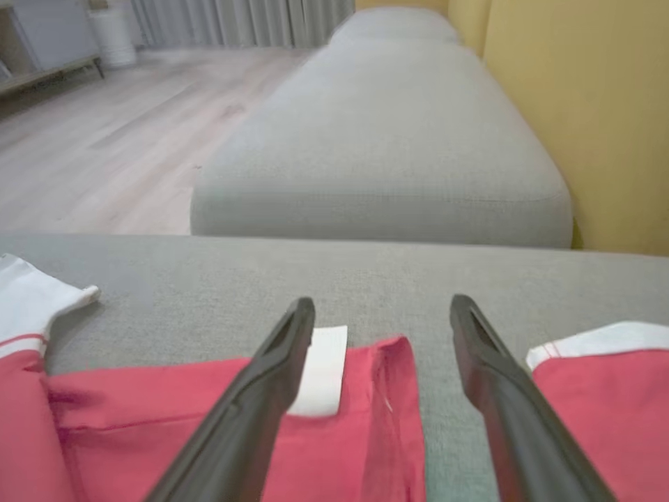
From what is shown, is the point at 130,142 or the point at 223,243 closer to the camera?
the point at 223,243

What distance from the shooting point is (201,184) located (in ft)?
1.684

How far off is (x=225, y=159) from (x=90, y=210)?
2.816 feet

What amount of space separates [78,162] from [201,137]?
0.469m

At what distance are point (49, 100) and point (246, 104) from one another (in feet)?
4.150

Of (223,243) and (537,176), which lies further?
(537,176)

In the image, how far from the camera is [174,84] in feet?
7.668

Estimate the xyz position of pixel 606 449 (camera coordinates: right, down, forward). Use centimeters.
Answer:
(11.6, 8.4, 12.5)

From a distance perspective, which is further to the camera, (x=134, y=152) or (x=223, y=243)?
(x=134, y=152)

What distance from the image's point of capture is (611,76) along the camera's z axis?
0.430 metres

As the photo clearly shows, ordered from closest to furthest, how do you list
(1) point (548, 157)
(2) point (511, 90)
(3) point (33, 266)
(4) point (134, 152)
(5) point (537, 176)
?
(3) point (33, 266), (5) point (537, 176), (1) point (548, 157), (2) point (511, 90), (4) point (134, 152)

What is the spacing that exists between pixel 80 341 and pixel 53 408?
6.2 centimetres

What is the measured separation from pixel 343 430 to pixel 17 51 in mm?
2858

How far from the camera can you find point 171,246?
33.6cm

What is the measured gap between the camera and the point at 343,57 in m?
0.966

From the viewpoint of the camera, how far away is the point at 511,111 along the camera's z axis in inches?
24.97

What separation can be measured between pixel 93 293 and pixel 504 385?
0.277 m

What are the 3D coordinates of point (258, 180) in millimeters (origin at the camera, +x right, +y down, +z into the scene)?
(-101, -94, 487)

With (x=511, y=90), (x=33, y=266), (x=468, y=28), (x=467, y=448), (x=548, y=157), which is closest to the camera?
(x=467, y=448)

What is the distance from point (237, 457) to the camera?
61 mm

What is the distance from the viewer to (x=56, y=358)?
222 millimetres

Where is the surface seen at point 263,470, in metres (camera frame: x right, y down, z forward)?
(-0.015, 0.045, 0.068)

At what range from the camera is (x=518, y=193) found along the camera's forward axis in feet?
1.412
